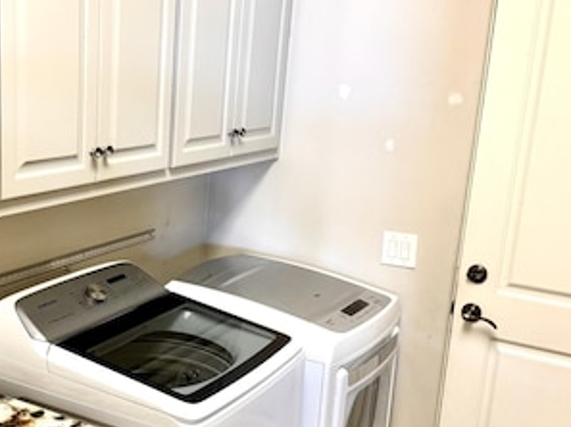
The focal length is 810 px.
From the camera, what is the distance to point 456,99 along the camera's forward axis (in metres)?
2.87

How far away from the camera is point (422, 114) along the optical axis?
292 centimetres

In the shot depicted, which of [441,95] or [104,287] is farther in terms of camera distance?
[441,95]

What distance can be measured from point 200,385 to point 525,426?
4.67 ft

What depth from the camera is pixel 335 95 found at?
3037 millimetres

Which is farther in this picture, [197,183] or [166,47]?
[197,183]

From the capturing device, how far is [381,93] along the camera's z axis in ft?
9.74

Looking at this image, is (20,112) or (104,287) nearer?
(20,112)

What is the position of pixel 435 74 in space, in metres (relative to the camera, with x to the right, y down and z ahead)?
(0.49, -0.47, 2.89)

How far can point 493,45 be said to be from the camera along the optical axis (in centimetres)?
281

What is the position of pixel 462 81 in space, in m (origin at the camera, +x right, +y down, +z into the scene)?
(0.58, -0.44, 2.86)

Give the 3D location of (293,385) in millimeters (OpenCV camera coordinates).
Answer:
(20, 497, 2353)

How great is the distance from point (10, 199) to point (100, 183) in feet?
1.18

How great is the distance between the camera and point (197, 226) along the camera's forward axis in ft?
10.8

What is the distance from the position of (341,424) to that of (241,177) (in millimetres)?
1118

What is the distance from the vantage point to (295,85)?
10.2ft

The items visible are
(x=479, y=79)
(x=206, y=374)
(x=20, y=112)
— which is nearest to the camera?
(x=20, y=112)

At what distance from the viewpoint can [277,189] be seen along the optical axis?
3.18 meters

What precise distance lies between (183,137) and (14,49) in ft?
2.53

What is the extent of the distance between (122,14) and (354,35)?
1100 mm

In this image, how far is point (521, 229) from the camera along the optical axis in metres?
2.85

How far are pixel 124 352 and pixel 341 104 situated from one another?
52.8 inches

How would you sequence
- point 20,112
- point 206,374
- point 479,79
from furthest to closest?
1. point 479,79
2. point 206,374
3. point 20,112
